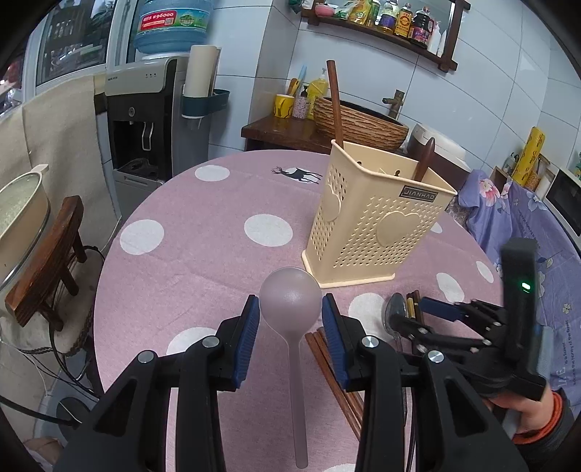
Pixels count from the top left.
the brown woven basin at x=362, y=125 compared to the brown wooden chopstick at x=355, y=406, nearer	the brown wooden chopstick
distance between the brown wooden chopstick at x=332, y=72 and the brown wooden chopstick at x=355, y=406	30.6 cm
